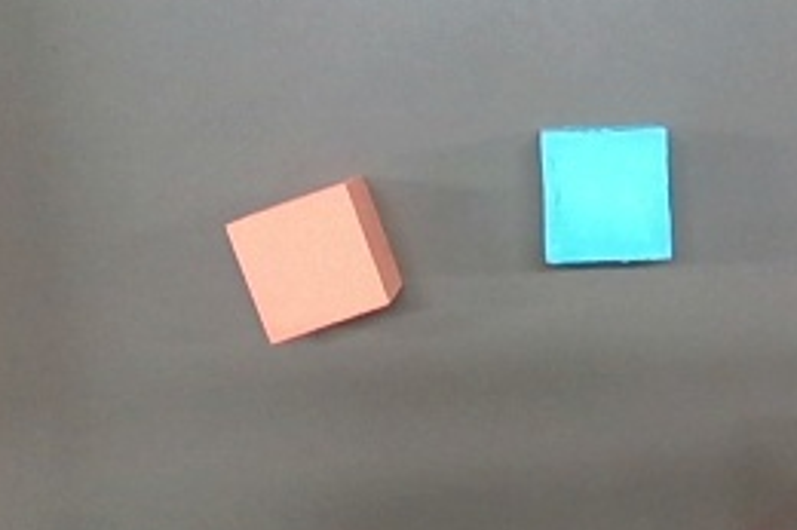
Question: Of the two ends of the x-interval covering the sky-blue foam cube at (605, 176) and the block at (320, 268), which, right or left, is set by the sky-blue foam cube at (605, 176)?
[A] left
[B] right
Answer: B

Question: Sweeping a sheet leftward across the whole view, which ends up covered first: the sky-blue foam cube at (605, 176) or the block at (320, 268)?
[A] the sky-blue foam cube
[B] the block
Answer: A

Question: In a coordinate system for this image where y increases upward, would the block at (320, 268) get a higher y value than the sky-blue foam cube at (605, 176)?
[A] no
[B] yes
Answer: A

